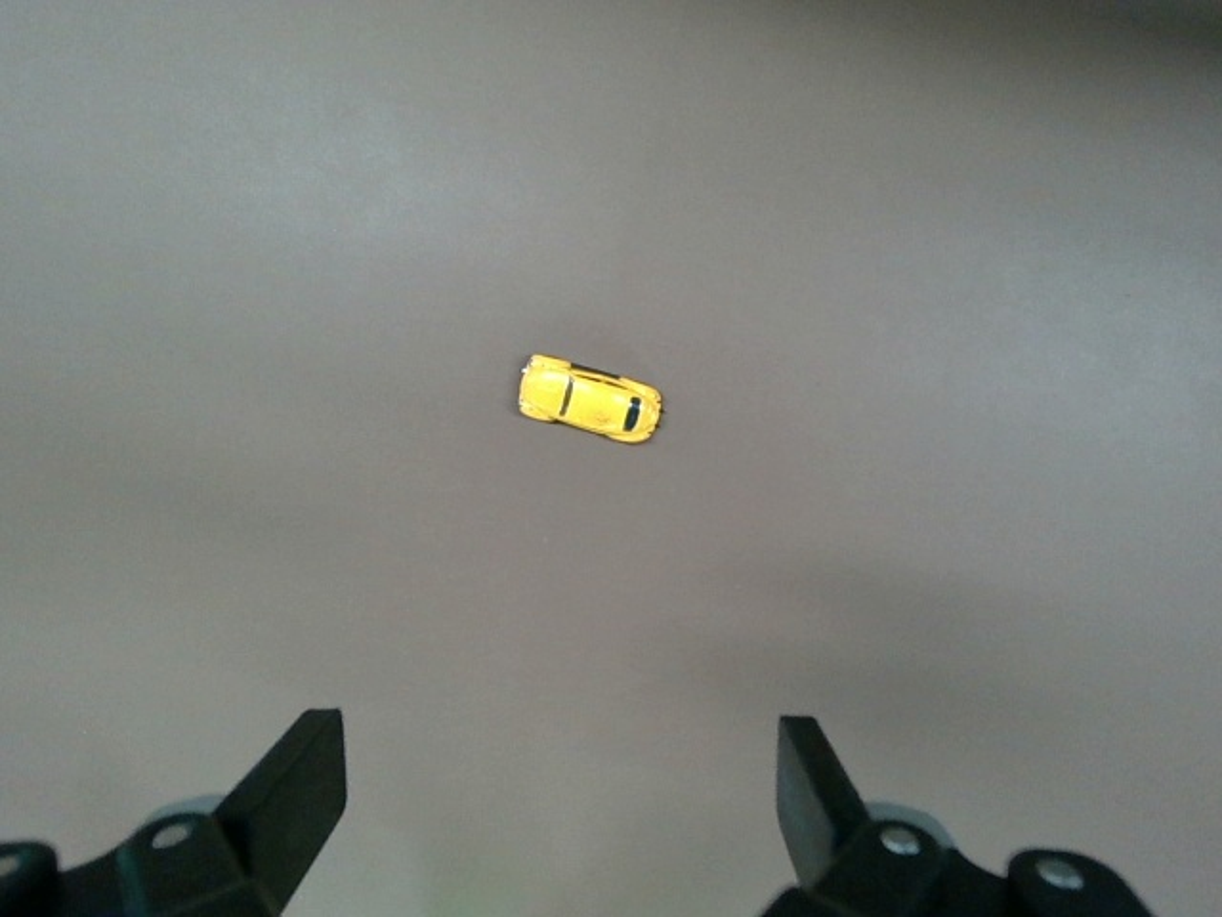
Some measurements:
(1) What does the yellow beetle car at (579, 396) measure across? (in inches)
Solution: Just about 1.7 in.
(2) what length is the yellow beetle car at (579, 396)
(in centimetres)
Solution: My estimate is 10.7 cm.
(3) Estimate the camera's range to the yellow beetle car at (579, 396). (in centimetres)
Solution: Its depth is about 53.9 cm.
